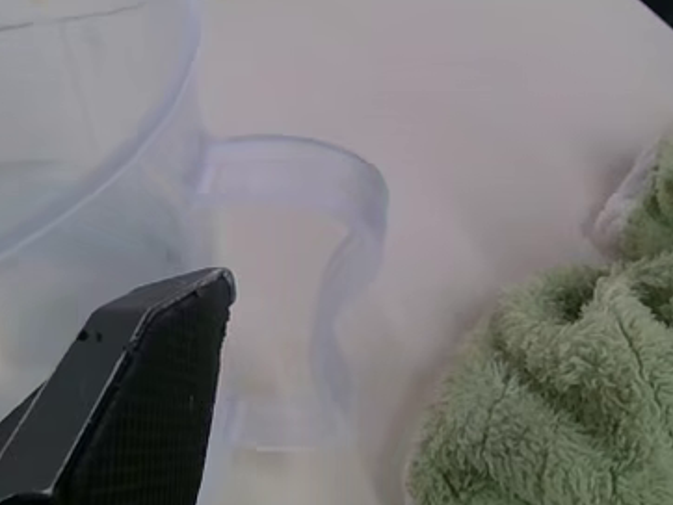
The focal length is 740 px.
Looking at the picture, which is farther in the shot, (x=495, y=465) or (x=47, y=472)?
(x=495, y=465)

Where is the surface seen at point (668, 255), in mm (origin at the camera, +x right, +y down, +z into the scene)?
(73, 1, 158)

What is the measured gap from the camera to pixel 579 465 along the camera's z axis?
136mm

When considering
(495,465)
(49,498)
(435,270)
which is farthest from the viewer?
(435,270)

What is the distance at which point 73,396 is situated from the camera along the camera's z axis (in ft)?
0.214

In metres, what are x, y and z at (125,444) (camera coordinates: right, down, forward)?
(-0.019, 0.017, 0.066)

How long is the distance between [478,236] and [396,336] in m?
0.046

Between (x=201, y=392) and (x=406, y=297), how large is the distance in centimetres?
11.2

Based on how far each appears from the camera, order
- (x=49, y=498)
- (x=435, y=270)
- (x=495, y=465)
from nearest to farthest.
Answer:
(x=49, y=498), (x=495, y=465), (x=435, y=270)

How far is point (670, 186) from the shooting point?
203 millimetres

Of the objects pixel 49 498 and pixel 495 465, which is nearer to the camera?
pixel 49 498

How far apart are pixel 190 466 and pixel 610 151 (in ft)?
0.673

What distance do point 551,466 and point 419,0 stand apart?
0.226 meters

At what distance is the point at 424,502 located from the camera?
0.153m

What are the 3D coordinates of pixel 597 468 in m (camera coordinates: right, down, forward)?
(0.049, 0.040, 0.135)

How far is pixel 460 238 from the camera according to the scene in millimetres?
212

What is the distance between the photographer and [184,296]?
8.4cm

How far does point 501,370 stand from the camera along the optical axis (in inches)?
6.11

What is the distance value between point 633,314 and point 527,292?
0.036m

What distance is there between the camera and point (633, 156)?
24.4 centimetres

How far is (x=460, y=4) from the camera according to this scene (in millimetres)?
309

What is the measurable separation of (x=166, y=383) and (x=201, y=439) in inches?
0.56

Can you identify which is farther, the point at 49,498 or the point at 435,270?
the point at 435,270
